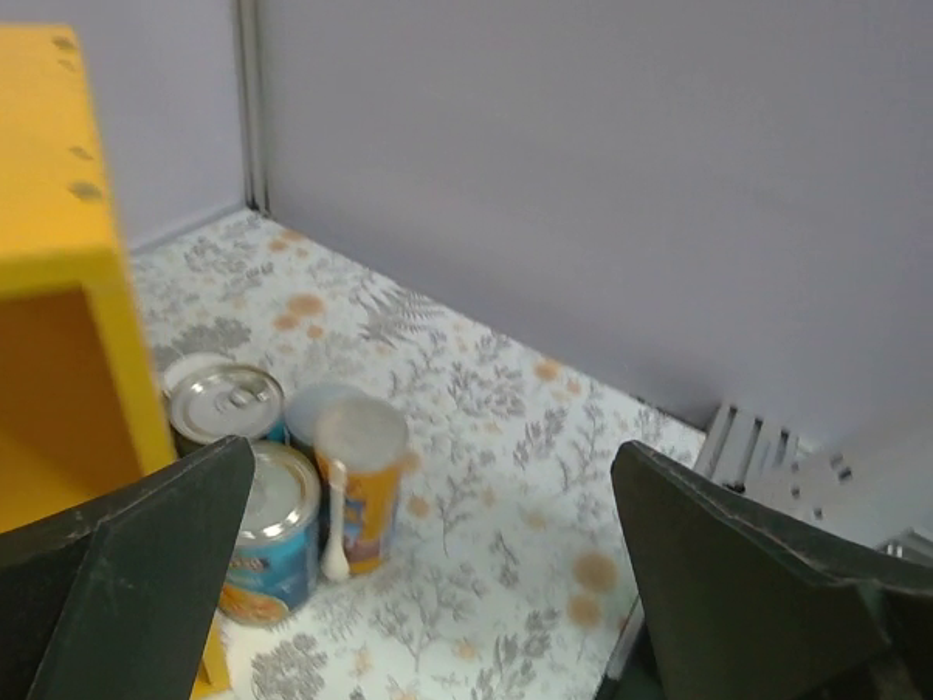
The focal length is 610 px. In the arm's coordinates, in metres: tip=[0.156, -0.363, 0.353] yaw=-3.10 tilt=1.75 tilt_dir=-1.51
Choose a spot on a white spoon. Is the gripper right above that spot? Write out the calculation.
White spoon: pixel (335, 564)
Where the gripper would land: below the image
Gap right in the image ≈ -0.025 m
Gap up in the image ≈ 0.155 m
Image right, in the arm's axes = (cos(yaw), sin(yaw)) = (cos(-3.10), sin(-3.10)) = (-0.999, -0.042)
Image up, in the arm's axes = (-sin(yaw), cos(yaw)) = (0.042, -0.999)
Move = gap right · image right + gap up · image up = -0.025 · (-0.999, -0.042) + 0.155 · (0.042, -0.999) = (0.031, -0.154) m
Goal = tip + move = (0.156, -0.363) + (0.031, -0.154) = (0.187, -0.517) m
Length of the move = √(0.031² + (-0.154)²) = 0.157 m
Lined up (within 0.02 m)? 0.157 ≥ 0.02, so no
